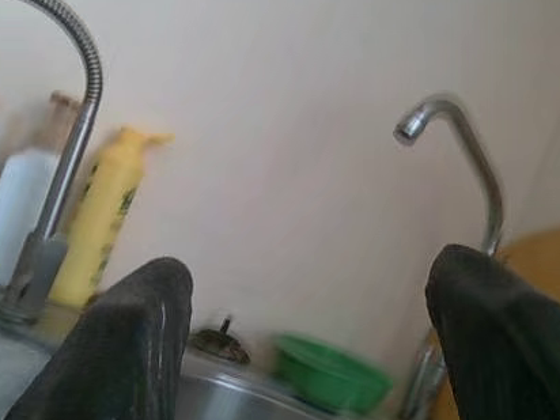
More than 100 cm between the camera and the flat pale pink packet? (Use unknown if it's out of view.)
unknown
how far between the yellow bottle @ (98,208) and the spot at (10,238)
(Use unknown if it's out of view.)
About 8.5 cm.
